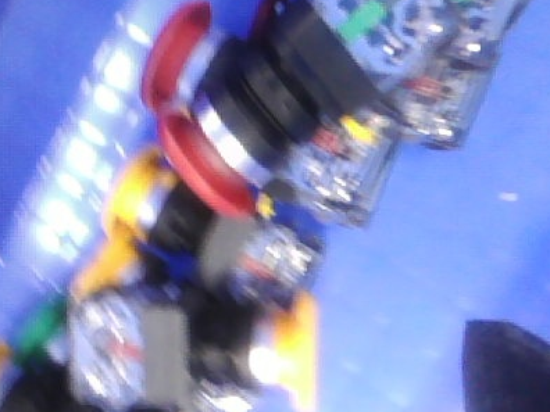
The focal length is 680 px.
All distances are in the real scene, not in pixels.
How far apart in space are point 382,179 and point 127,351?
97mm

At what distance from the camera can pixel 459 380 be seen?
250 millimetres

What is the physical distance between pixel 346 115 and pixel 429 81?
0.053 m

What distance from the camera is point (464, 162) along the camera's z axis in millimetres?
245

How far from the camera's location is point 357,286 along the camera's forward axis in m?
0.256

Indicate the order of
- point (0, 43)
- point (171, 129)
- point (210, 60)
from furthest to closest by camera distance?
point (0, 43) → point (210, 60) → point (171, 129)

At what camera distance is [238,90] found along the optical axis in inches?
6.98

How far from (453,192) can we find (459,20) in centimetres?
9.1

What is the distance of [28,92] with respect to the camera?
0.901ft

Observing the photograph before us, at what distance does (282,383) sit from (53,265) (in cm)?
12.1

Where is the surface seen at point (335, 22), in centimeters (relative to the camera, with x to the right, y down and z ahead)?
(1.4, -4.4, 16.7)

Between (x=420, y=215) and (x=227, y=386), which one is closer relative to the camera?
(x=227, y=386)

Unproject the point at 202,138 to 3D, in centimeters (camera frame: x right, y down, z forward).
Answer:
(-1.9, -1.8, 18.0)

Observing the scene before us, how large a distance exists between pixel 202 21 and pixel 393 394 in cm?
15.0

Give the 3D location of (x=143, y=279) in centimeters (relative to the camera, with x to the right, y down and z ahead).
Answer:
(-4.6, 2.6, 23.6)

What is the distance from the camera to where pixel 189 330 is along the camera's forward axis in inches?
8.36

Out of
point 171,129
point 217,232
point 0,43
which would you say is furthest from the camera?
point 0,43

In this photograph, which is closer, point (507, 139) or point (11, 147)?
point (507, 139)

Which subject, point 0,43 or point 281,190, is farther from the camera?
point 0,43

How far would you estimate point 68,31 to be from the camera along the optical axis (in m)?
0.268

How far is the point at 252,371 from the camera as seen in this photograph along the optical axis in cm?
21.1

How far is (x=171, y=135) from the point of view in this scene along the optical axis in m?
0.178

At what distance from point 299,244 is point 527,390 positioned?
14.7 centimetres
